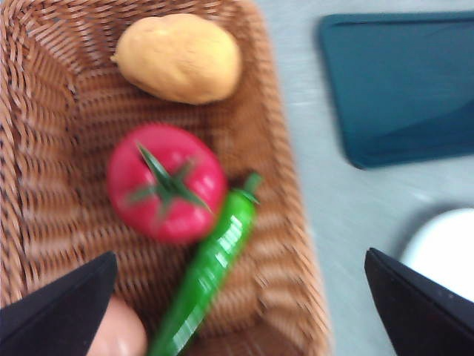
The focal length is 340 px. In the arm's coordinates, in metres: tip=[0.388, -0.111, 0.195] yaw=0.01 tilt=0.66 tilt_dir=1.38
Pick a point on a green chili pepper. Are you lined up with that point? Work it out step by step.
Green chili pepper: pixel (211, 271)
Spot straight below the gripper: (218, 269)
Offset right in the picture ≈ -0.005 m
Offset up in the picture ≈ -0.002 m
Picture right, in the arm's axes = (cos(yaw), sin(yaw)) = (cos(0.01), sin(0.01)) = (1.000, 0.010)
Picture up, in the arm's axes = (-sin(yaw), cos(yaw)) = (-0.010, 1.000)
Move = offset right · picture right + offset up · picture up = -0.005 · (1.000, 0.010) + (-0.002) · (-0.010, 1.000) = (-0.005, -0.002) m
Goal = tip + move = (0.388, -0.111) + (-0.005, -0.002) = (0.383, -0.113) m
Distance to move = √((-0.005)² + (-0.002)²) = 0.005 m
Lined up (within 0.02 m)? 0.005 < 0.02, so yes
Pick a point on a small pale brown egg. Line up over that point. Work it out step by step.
Small pale brown egg: pixel (119, 334)
Spot straight below the gripper: (218, 269)
Offset right in the picture ≈ -0.063 m
Offset up in the picture ≈ -0.041 m
Picture right, in the arm's axes = (cos(yaw), sin(yaw)) = (cos(0.01), sin(0.01)) = (1.000, 0.010)
Picture up, in the arm's axes = (-sin(yaw), cos(yaw)) = (-0.010, 1.000)
Move = offset right · picture right + offset up · picture up = -0.063 · (1.000, 0.010) + (-0.041) · (-0.010, 1.000) = (-0.063, -0.042) m
Goal = tip + move = (0.388, -0.111) + (-0.063, -0.042) = (0.325, -0.153) m
Distance to move = √((-0.063)² + (-0.042)²) = 0.076 m
Lined up before moving (within 0.02 m)? 0.076 ≥ 0.02, so no
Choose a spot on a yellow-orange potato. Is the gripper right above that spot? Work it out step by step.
Yellow-orange potato: pixel (179, 56)
Spot straight below the gripper: (218, 269)
Offset right in the picture ≈ -0.033 m
Offset up in the picture ≈ 0.146 m
Picture right, in the arm's axes = (cos(yaw), sin(yaw)) = (cos(0.01), sin(0.01)) = (1.000, 0.010)
Picture up, in the arm's axes = (-sin(yaw), cos(yaw)) = (-0.010, 1.000)
Move = offset right · picture right + offset up · picture up = -0.033 · (1.000, 0.010) + 0.146 · (-0.010, 1.000) = (-0.034, 0.146) m
Goal = tip + move = (0.388, -0.111) + (-0.034, 0.146) = (0.354, 0.035) m
Distance to move = √((-0.034)² + 0.146²) = 0.150 m
Lined up (within 0.02 m)? 0.150 ≥ 0.02, so no
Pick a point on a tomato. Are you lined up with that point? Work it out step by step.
Tomato: pixel (167, 183)
Spot straight below the gripper: (218, 269)
Offset right in the picture ≈ -0.036 m
Offset up in the picture ≈ 0.051 m
Picture right, in the arm's axes = (cos(yaw), sin(yaw)) = (cos(0.01), sin(0.01)) = (1.000, 0.010)
Picture up, in the arm's axes = (-sin(yaw), cos(yaw)) = (-0.010, 1.000)
Move = offset right · picture right + offset up · picture up = -0.036 · (1.000, 0.010) + 0.051 · (-0.010, 1.000) = (-0.037, 0.051) m
Goal = tip + move = (0.388, -0.111) + (-0.037, 0.051) = (0.351, -0.060) m
Distance to move = √((-0.037)² + 0.051²) = 0.063 m
Lined up (within 0.02 m)? 0.063 ≥ 0.02, so no
